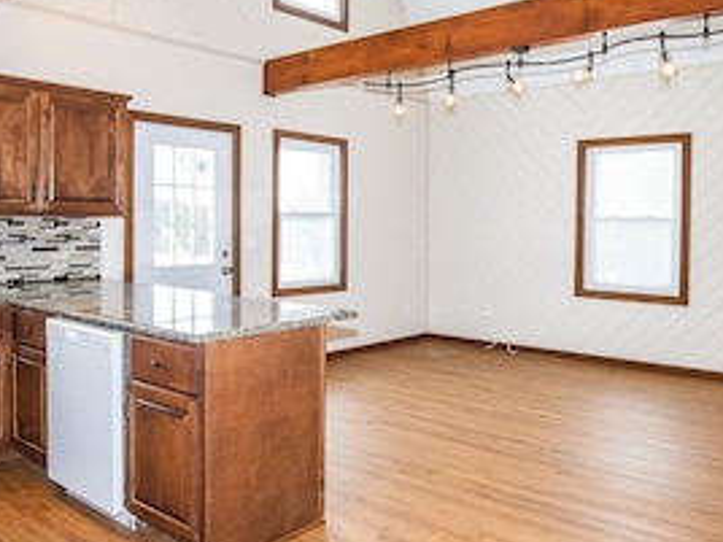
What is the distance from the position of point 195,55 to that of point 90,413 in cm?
324

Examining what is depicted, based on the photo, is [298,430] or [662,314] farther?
[662,314]

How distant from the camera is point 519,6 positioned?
422 centimetres

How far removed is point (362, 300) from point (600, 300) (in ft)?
7.39

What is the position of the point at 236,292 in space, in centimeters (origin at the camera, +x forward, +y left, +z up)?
(586, 106, -15)

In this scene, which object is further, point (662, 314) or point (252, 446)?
point (662, 314)

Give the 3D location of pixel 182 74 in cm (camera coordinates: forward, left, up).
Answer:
(534, 141, 155)

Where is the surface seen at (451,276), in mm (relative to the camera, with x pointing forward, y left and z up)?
(7776, -952, -22)

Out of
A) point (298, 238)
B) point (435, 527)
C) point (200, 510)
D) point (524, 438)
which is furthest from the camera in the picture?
point (298, 238)

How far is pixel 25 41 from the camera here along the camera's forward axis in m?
4.37

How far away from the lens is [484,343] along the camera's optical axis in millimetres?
7577

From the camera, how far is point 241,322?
9.58 feet

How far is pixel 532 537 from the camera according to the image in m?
3.22

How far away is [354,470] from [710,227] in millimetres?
4062

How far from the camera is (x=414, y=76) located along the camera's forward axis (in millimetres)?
7355

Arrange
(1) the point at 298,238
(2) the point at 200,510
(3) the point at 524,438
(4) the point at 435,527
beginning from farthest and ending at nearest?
(1) the point at 298,238 > (3) the point at 524,438 > (4) the point at 435,527 > (2) the point at 200,510

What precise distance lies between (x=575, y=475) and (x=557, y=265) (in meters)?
3.39

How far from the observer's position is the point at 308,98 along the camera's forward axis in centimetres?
641

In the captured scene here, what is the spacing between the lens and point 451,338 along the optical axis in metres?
7.86

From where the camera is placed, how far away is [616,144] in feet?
21.8

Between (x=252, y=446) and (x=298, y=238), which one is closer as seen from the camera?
(x=252, y=446)

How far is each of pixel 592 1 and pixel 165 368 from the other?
9.92ft

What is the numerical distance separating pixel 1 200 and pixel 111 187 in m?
0.71
